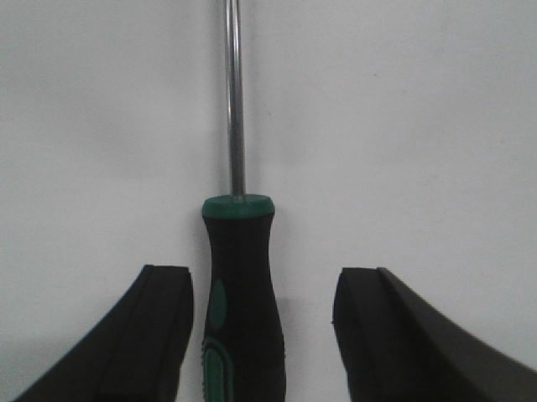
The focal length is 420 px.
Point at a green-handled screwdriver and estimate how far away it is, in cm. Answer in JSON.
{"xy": [243, 339], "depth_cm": 13.9}
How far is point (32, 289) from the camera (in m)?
0.163
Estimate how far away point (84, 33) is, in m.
0.155
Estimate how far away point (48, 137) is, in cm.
15.7
